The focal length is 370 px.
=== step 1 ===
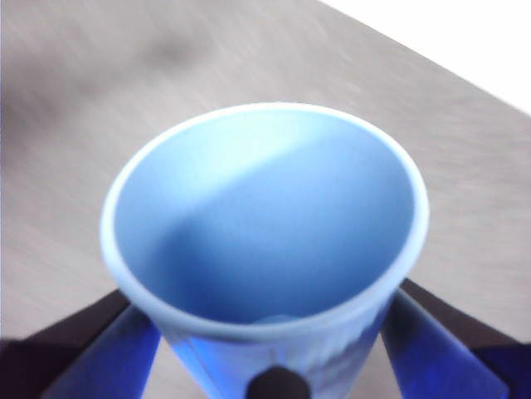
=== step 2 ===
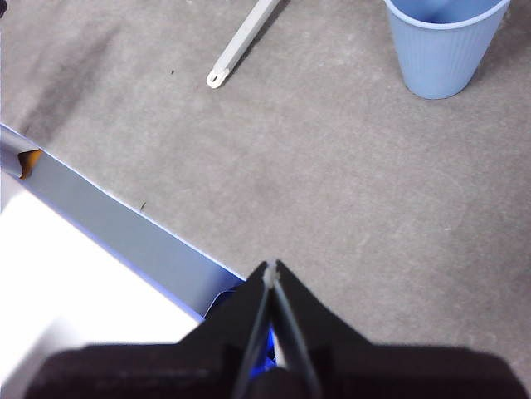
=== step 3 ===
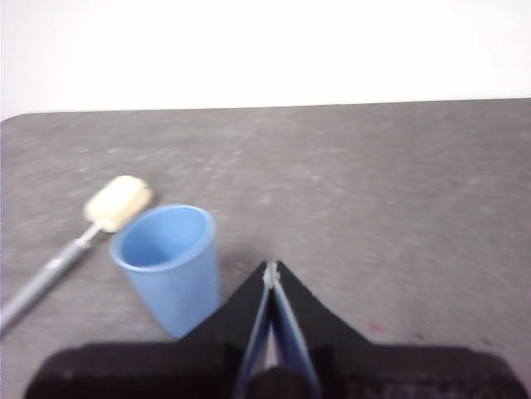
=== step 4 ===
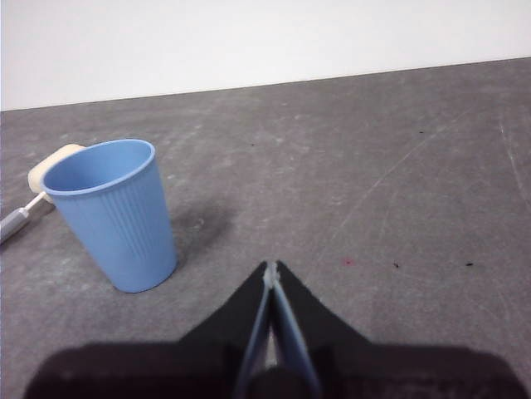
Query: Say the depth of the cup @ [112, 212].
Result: 10.2 inches.
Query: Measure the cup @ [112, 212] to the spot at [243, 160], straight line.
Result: 9.5 inches.
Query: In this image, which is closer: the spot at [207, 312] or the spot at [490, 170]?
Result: The spot at [207, 312].
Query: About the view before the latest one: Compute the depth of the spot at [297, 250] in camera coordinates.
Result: 16.8 inches.
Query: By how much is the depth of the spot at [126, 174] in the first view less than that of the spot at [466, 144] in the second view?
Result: 8.2 inches.
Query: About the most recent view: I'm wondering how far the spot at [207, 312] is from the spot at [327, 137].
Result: 12.0 inches.
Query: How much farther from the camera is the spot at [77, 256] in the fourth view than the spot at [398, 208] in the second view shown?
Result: 2.3 inches.
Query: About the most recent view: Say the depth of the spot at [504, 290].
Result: 10.1 inches.
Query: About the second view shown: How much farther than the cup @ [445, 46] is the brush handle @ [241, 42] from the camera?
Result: 5.6 inches.
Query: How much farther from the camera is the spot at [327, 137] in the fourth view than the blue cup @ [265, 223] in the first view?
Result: 14.3 inches.
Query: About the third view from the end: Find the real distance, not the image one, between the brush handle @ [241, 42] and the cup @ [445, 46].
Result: 8.3 inches.
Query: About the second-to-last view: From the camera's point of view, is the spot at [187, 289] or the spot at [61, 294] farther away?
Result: The spot at [61, 294].
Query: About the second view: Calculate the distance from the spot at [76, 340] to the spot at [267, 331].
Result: 14.1 inches.
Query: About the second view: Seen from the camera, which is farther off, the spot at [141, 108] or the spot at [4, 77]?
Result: The spot at [4, 77].
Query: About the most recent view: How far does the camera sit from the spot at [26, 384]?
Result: 9.8 inches.
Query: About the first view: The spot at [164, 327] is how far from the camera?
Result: 2.9 inches.
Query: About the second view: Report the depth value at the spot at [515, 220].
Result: 10.8 inches.
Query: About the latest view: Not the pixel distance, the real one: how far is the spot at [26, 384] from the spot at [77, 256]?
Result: 5.3 inches.
